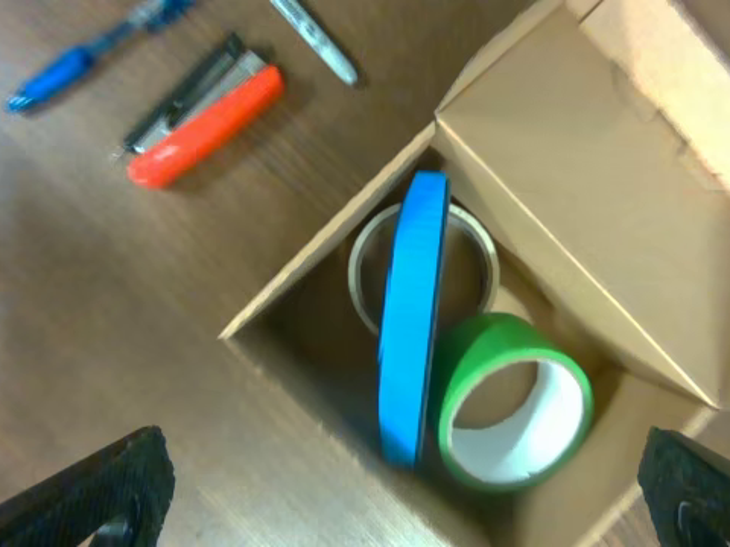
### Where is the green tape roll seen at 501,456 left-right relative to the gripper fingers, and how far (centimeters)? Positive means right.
5.3

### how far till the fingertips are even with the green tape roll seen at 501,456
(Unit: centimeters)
15.0

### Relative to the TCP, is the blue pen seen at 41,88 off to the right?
no

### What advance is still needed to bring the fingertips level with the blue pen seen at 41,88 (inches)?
9.1

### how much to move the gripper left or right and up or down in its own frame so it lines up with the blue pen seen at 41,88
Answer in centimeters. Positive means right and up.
(-21.7, 5.0)

